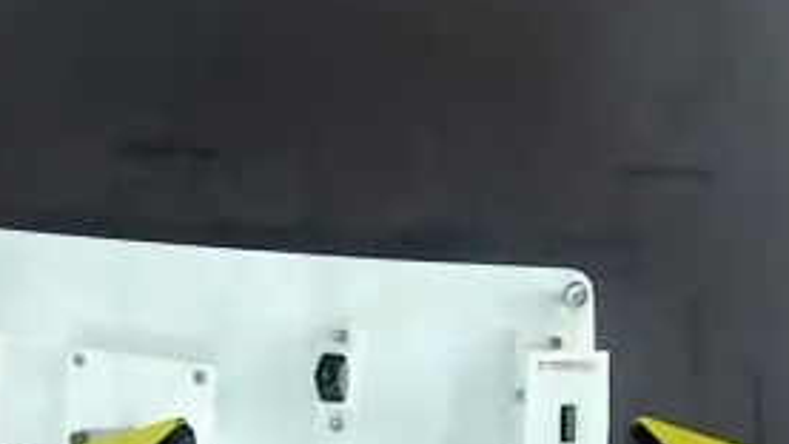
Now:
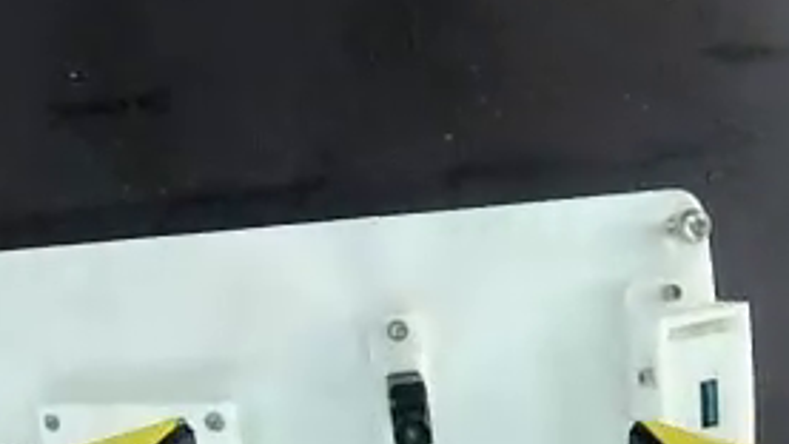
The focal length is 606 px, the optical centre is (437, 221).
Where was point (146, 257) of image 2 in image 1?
[172, 256]
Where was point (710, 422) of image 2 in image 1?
[568, 437]
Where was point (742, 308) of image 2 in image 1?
[603, 355]
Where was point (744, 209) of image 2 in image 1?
[639, 292]
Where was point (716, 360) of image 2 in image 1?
[577, 390]
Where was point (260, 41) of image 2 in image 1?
[280, 120]
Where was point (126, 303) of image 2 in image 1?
[151, 286]
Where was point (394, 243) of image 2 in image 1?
[350, 275]
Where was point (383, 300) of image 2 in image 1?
[334, 313]
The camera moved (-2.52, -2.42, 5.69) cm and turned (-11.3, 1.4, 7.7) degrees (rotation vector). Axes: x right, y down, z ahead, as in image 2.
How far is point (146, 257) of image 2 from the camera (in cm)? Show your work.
Match in image 1: (172, 256)
Lens distortion: too large to triangulate
Depth: about 14.8 cm
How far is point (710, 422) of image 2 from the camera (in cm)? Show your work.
Match in image 1: (568, 437)
Lens distortion: too large to triangulate
Depth: about 13.8 cm
